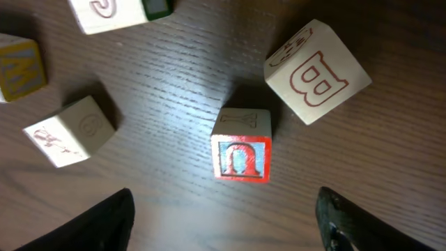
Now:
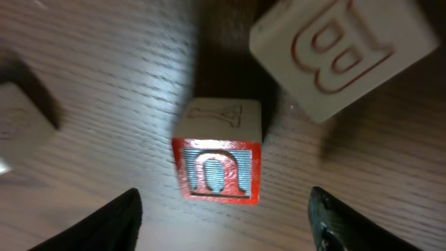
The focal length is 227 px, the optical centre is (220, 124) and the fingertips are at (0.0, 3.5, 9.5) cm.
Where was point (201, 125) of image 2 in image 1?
[229, 126]
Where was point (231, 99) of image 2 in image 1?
[249, 109]
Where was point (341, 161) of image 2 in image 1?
[329, 155]
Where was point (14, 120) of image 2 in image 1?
[92, 122]
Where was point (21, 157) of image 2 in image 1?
[96, 150]
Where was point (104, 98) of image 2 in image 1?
[155, 107]
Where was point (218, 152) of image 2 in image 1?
[242, 144]
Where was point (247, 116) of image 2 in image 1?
[260, 121]
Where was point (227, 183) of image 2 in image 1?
[247, 166]
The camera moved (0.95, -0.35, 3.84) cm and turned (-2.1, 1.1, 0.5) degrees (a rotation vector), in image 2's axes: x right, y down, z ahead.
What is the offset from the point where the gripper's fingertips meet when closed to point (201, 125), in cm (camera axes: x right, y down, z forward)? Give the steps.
Match in image 1: (229, 126)
Lens distortion: small
Corrected for the turn = (229, 126) rotated by (2.1, -1.1, -0.5) degrees = (225, 118)
Parallax in x = 225 − 201 = 24 px
Pixels from centre = 225 − 220 = 5 px
Depth = (focal length × move right − pixels from centre × move ahead) / parallax = (227 × 0.95 − 5 × 3.84) / 24 = (215.65 − 19.2) / 24 = 196.45 / 24 = 8.2 cm
Right of the camera = (x − centre x) × depth / focal length = (201 − 220) × 8.2 / 227 = -0.7 cm
Down from the camera = (y − centre y) × depth / focal length = (125 − 124) × 8.2 / 227 = 0.0 cm
From the fingertips = (right, down, depth) − fingertips = (-0.7, 0.0, 8.2) − (0.0, 3.5, 9.5) = (-0.7, -3.5, -1.3) cm
If I closed now, would that point be between the fingertips? no
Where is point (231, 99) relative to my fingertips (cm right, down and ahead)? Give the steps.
Match in image 1: (249, 109)
Lens distortion: small, but the shift is too small to rely on once the turn is undone
Depth by eye ≈ 9.5 cm
Right of the camera = (x − centre x) × depth / focal length = (231 − 220) × 9.5 / 227 = 0.5 cm
Down from the camera = (y − centre y) × depth / focal length = (99 − 124) × 9.5 / 227 = -1.0 cm
From the fingertips = (right, down, depth) − fingertips = (0.5, -1.0, 9.5) − (0.0, 3.5, 9.5) = (0.5, -4.5, 0.0) cm
If I closed now, would that point be between the fingertips? no
